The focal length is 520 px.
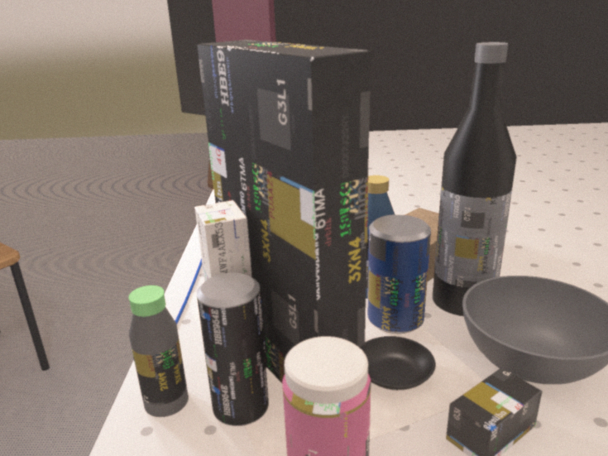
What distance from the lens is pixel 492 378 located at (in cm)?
45.4

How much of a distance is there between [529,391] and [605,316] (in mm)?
147

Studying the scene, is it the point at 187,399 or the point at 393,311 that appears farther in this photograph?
the point at 393,311

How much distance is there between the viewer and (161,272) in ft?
8.10

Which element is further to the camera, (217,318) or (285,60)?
(217,318)

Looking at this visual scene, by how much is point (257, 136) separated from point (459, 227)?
0.881ft

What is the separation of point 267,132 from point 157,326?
0.19 meters

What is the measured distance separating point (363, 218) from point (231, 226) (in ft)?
0.38

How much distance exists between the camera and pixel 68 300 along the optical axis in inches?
89.24

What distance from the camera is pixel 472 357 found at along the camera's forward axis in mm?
544

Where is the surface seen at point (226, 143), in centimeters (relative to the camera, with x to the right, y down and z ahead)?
(-7.2, -7.8, 47.9)

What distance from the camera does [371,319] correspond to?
596 millimetres

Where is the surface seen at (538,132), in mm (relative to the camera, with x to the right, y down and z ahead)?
(616, -250, 1375)

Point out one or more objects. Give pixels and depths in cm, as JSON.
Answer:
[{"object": "bowl", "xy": [543, 328], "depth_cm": 56.8}, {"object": "bottle", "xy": [157, 352], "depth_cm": 45.1}, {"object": "can", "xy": [398, 272], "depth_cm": 55.0}]

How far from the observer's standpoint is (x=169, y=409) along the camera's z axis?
47.8 cm

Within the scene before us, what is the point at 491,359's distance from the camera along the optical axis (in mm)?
497

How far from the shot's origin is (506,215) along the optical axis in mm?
574

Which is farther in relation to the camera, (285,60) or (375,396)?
(375,396)
